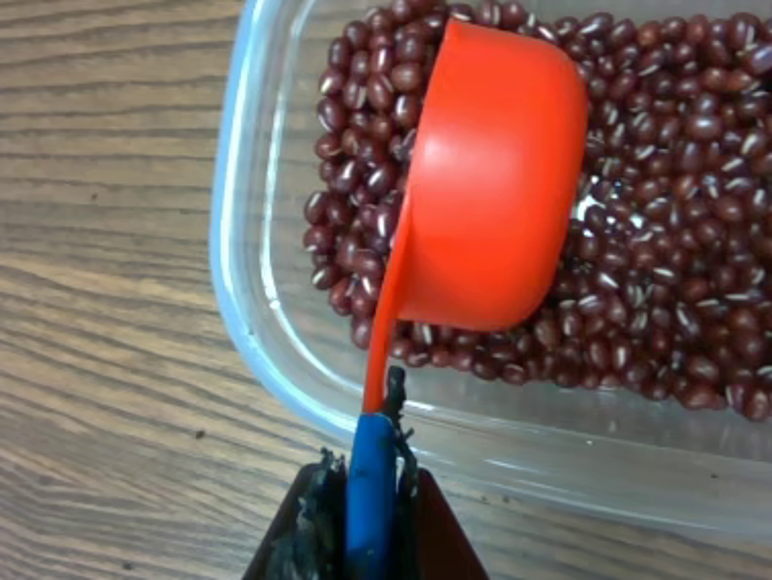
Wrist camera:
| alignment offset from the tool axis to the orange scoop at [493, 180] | right: 1.8cm; up: 3.5cm |
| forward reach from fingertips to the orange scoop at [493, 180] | 3.9cm |
